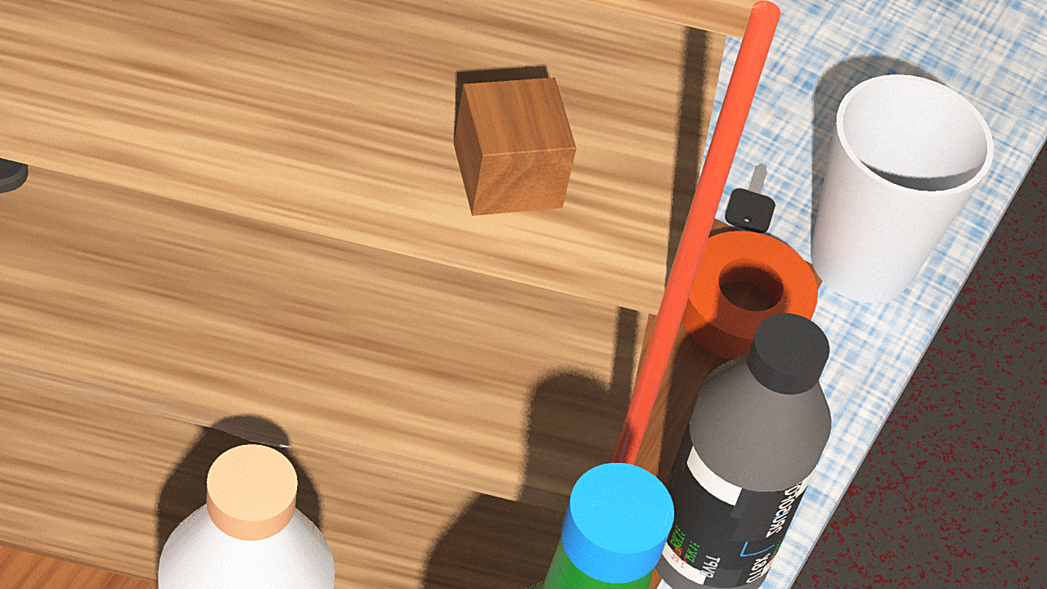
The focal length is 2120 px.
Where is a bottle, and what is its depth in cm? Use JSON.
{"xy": [748, 458], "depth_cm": 84.6}
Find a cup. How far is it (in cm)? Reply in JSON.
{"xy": [905, 150], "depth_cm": 104.1}
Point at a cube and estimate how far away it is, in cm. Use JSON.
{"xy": [514, 146], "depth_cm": 67.4}
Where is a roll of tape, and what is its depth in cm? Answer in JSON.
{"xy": [752, 267], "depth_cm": 103.8}
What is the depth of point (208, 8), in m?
0.735
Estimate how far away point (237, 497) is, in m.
0.705
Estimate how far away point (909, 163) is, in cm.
104.4
